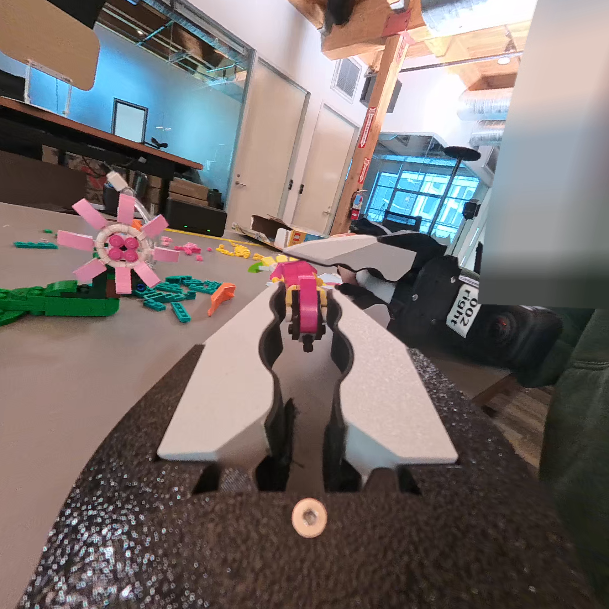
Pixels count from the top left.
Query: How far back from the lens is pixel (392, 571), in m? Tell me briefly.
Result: The depth of pixel (392, 571) is 0.04 meters.
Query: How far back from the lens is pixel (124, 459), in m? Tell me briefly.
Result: The depth of pixel (124, 459) is 0.06 meters.
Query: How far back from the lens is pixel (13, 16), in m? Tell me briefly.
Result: The depth of pixel (13, 16) is 1.11 meters.
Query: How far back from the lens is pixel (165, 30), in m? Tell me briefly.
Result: The depth of pixel (165, 30) is 3.23 meters.
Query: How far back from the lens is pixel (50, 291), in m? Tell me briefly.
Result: The depth of pixel (50, 291) is 0.18 meters.
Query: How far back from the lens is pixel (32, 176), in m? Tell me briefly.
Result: The depth of pixel (32, 176) is 0.52 meters.
